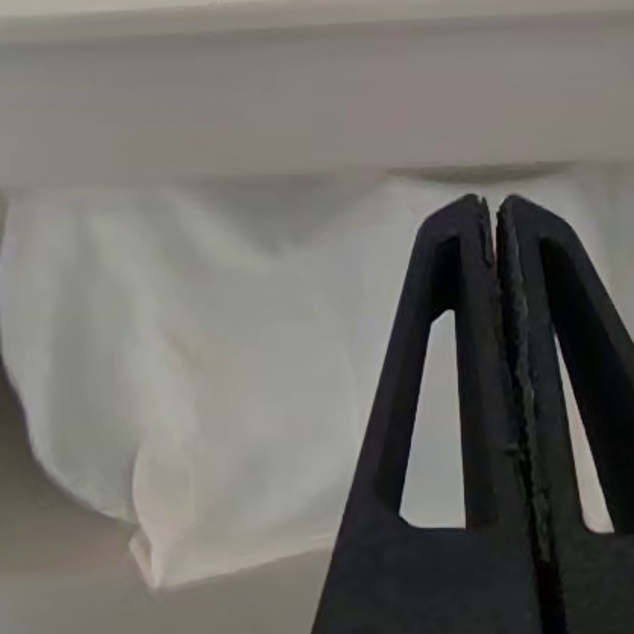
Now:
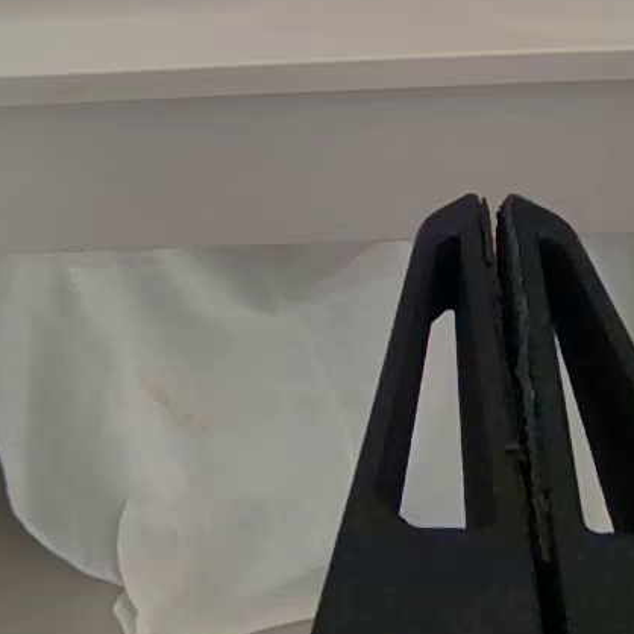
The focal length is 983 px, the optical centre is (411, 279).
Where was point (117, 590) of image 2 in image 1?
[133, 528]
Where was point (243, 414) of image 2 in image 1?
[250, 355]
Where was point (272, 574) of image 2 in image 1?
[279, 508]
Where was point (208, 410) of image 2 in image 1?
[218, 351]
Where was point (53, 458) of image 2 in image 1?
[73, 401]
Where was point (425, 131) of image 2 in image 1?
[415, 65]
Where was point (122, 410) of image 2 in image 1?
[137, 353]
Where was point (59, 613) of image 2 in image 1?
[78, 551]
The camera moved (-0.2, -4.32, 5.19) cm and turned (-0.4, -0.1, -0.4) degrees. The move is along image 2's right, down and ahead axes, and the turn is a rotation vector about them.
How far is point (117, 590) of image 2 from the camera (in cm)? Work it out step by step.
In image 1: (133, 528)
Lens distortion: small
Without the rotation = (133, 528) rotated by (0.4, 0.1, 0.4) degrees = (134, 519)
Parallax in y = 519 - 590 = -71 px
Pixels from centre = 519 - 279 = 240 px
Depth = (focal length * move down - pixels from centre * move ahead) / parallax = (983 * (-4.32) - 240 * 5.19) / (-71) = (-4246.56 - 1245.6) / (-71) = -5492.16 / (-71) = 77.4 cm
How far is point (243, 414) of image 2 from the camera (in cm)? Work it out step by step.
In image 1: (250, 355)
Lens distortion: small
Without the rotation = (250, 355) rotated by (0.4, 0.1, 0.4) degrees = (251, 347)
Parallax in y = 347 - 414 = -67 px
Pixels from centre = 347 - 279 = 68 px
Depth = (focal length * move down - pixels from centre * move ahead) / parallax = (983 * (-4.32) - 68 * 5.19) / (-67) = (-4246.56 - 352.92) / (-67) = -4599.48 / (-67) = 68.6 cm
